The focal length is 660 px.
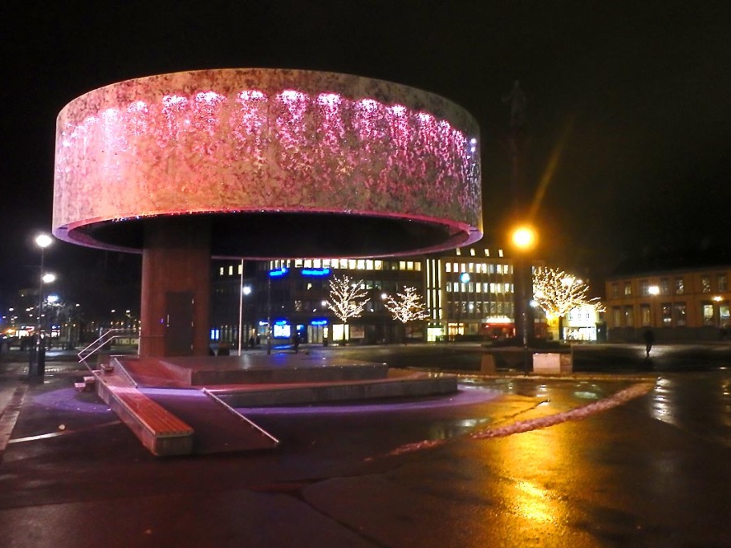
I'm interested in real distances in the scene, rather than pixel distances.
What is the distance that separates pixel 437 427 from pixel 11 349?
5842cm

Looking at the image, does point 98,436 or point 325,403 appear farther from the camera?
point 325,403

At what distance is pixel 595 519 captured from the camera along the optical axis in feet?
23.2

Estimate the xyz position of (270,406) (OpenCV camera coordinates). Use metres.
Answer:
(-2.31, 3.19, 15.95)

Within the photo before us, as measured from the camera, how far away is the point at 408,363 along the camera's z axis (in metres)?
38.8

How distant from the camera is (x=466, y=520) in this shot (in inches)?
276

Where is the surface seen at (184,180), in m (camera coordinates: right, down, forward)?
(-4.98, -2.57, 18.17)

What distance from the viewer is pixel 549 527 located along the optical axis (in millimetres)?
6755

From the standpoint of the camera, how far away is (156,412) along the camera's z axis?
12.3 metres

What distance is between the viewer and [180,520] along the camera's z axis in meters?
6.97

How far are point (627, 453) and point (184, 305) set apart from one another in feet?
50.7

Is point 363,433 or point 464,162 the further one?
point 464,162

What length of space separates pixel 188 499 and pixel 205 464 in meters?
1.92

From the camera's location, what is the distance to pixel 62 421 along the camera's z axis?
14.0 metres

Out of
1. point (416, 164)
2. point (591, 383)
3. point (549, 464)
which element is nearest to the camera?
point (549, 464)

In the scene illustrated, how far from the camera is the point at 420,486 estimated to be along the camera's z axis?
8401 millimetres

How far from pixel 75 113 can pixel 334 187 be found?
858 cm

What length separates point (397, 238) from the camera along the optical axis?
26332 millimetres

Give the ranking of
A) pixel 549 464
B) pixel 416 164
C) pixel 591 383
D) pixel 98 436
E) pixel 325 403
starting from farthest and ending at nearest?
pixel 591 383 > pixel 416 164 > pixel 325 403 > pixel 98 436 > pixel 549 464

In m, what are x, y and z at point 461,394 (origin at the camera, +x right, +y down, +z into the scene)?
(2.80, 3.50, 19.33)

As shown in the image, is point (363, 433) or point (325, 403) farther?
point (325, 403)

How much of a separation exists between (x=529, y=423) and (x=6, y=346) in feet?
193

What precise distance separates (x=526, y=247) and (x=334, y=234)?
1484cm
